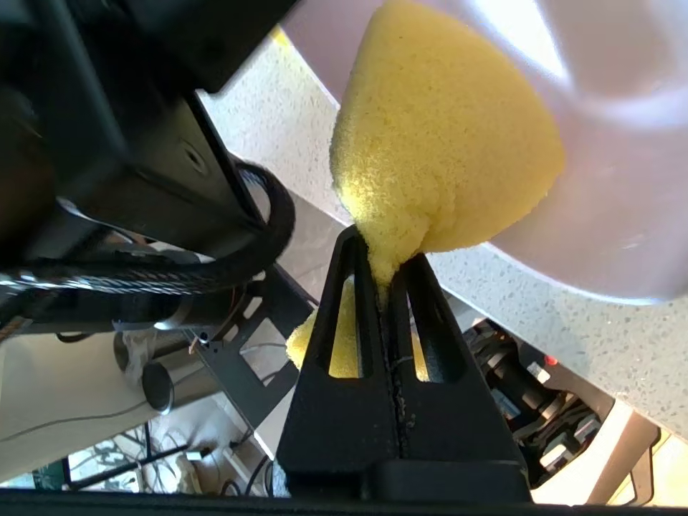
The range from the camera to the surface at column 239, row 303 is 20.9 in.
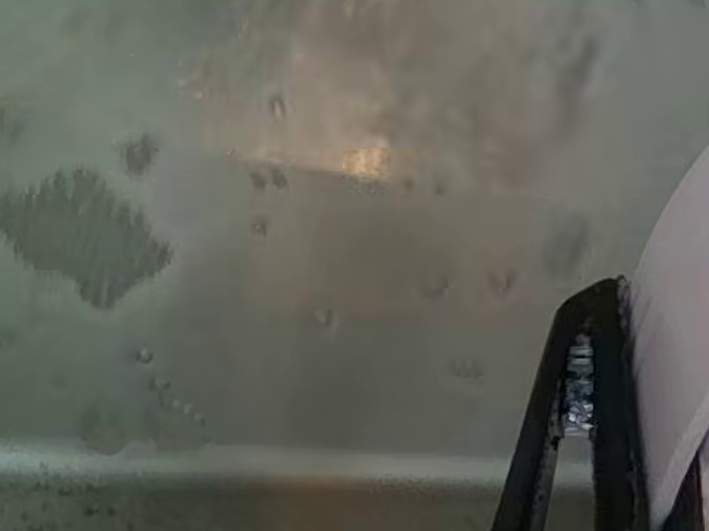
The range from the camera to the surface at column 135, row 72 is 11.8 in.
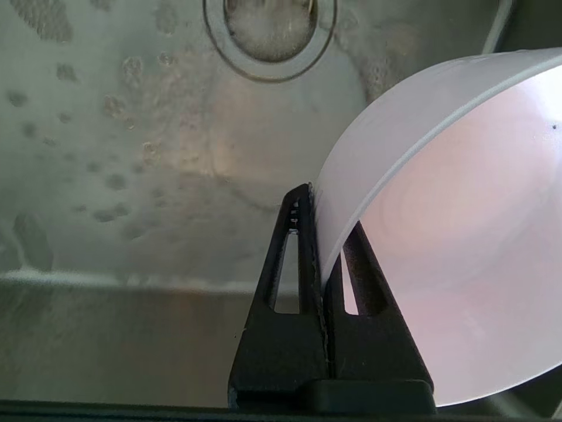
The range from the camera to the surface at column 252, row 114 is 13.1 in.
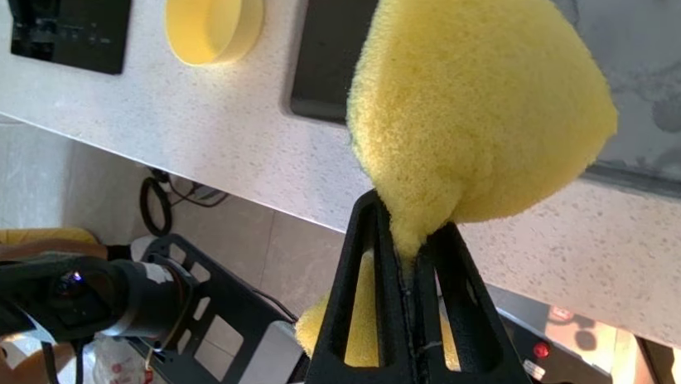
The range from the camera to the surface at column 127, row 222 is 84.7 in.
